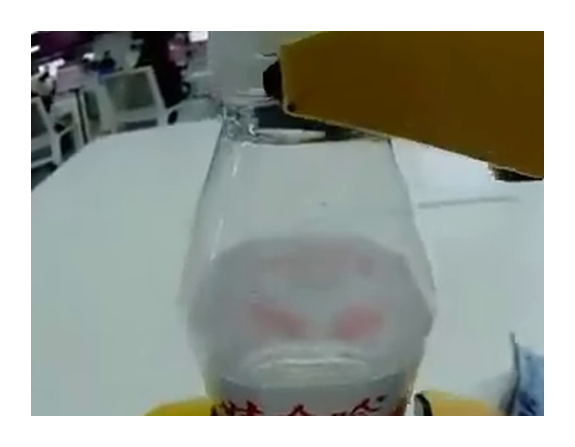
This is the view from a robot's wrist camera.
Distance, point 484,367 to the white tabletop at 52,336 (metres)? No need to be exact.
0.30
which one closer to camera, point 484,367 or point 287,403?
point 287,403
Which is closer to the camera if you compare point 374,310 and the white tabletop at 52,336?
point 374,310
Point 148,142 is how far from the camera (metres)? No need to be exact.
0.74
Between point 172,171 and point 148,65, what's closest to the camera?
point 172,171
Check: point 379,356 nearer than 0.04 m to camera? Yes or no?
No.
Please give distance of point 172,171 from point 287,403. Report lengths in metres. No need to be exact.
0.51
